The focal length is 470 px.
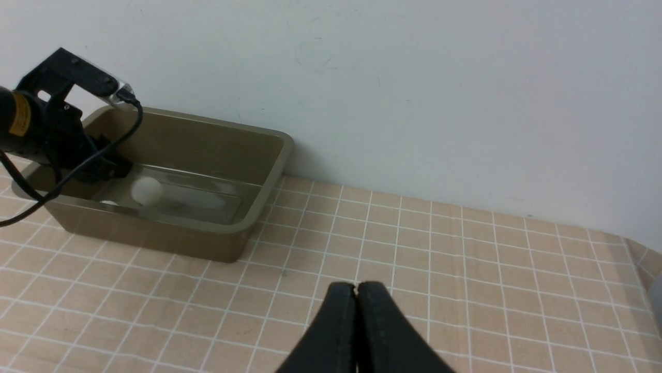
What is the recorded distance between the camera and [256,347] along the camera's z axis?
527mm

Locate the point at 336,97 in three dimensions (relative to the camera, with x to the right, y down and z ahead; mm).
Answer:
(-7, -140, 676)

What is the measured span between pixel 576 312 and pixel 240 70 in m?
0.560

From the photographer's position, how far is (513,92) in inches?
24.51

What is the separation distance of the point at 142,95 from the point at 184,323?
15.18 inches

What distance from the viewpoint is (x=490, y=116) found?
65.0 centimetres

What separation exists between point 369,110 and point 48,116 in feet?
1.299

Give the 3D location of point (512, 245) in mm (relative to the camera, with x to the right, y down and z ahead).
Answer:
(251, 74, 690)

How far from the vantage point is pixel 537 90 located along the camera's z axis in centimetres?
61.5

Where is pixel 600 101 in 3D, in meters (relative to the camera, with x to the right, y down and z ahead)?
(0.334, -0.121, 0.608)

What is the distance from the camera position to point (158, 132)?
72.9cm

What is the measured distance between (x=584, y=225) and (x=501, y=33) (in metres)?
0.344

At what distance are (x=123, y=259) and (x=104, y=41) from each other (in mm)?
326

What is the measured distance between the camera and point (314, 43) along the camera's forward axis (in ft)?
2.074

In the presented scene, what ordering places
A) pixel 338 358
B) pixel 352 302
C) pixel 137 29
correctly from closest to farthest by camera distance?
pixel 338 358 < pixel 352 302 < pixel 137 29

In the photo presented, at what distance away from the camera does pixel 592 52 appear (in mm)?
572

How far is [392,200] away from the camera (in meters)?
0.748

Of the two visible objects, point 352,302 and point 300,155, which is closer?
point 352,302

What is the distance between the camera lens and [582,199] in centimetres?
70.6

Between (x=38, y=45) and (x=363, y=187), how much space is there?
54.6 cm

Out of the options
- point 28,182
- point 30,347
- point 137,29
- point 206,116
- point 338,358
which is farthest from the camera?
point 206,116

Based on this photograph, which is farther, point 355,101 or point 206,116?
point 206,116

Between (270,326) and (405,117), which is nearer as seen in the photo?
(270,326)
